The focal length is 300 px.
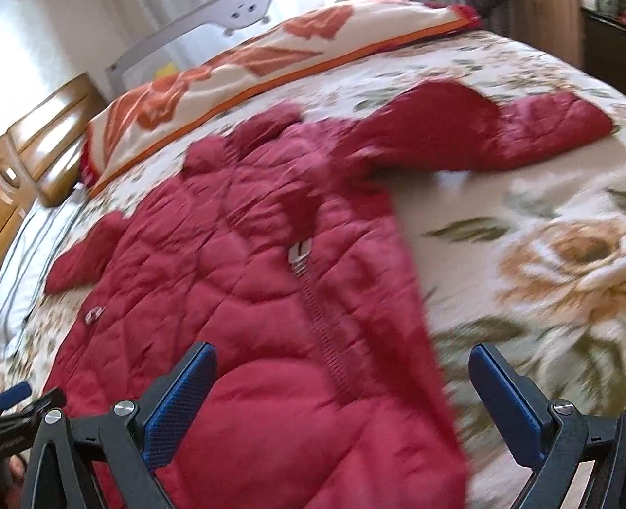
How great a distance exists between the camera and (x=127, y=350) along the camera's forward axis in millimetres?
260

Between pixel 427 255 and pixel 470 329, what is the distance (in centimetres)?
8.1

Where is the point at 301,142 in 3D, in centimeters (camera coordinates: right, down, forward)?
(-1.9, -16.2, 41.5)

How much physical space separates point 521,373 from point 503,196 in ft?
0.60

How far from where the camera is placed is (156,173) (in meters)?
0.68

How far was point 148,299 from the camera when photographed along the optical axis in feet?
1.00

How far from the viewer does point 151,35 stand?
1.12 m

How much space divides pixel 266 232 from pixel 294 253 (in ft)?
0.15

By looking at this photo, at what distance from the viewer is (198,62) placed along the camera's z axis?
1.29 m

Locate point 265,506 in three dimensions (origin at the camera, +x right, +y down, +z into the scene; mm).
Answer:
(-30, 139, 121)

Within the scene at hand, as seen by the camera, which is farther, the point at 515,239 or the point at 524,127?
the point at 524,127

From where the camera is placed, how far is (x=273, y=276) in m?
0.26

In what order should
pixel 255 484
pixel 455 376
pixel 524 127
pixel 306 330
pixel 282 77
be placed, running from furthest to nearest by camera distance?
pixel 282 77 → pixel 524 127 → pixel 306 330 → pixel 455 376 → pixel 255 484

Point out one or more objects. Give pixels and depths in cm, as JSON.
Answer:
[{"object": "coat", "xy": [259, 293], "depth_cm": 25.1}]

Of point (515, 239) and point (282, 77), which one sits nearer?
point (515, 239)

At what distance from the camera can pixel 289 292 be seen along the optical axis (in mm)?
244

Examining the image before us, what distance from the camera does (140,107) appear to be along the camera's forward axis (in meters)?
0.88

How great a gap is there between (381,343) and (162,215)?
401 mm
